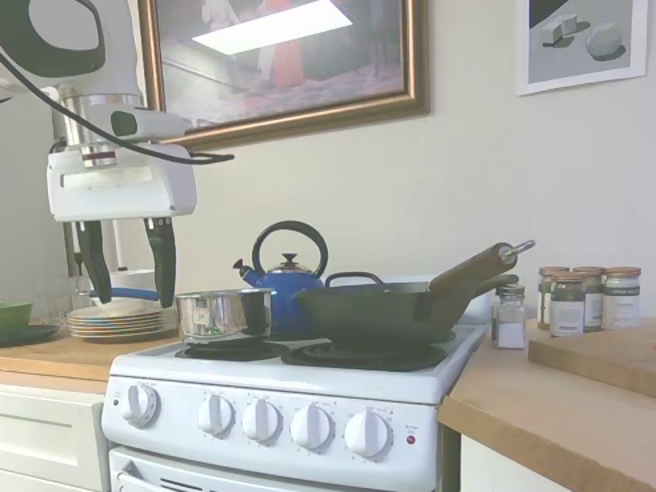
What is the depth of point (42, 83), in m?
0.481
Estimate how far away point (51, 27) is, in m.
0.453
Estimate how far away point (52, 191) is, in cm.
62.1
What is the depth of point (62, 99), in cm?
55.1
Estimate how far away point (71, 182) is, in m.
0.605
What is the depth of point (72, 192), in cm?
60.4
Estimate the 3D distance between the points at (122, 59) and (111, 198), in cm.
13.9
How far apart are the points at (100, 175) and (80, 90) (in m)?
0.088
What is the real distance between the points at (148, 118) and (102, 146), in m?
0.071
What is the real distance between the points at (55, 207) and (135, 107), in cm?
16.2
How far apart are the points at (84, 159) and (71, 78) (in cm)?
9.0
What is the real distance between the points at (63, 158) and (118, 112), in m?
0.116
